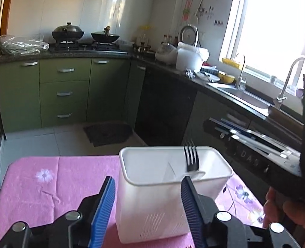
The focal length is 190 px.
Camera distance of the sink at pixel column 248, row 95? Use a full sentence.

From where the picture was taken, the sink at pixel column 248, row 95 is about 122.9 centimetres away.

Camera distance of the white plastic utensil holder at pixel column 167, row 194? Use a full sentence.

From where the picture was taken, the white plastic utensil holder at pixel column 167, row 194 is about 19.9 centimetres away.

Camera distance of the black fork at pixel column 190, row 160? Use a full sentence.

From where the picture was taken, the black fork at pixel column 190, row 160 is about 25.2 centimetres away.

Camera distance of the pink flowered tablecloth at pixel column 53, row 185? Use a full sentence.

From where the picture was taken, the pink flowered tablecloth at pixel column 53, row 185 is about 32.3 centimetres away.

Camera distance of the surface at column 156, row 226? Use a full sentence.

From where the picture was taken, the surface at column 156, row 226 is about 23.8 centimetres away.

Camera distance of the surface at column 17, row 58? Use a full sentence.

From where the picture was taken, the surface at column 17, row 58 is about 113.7 centimetres away.

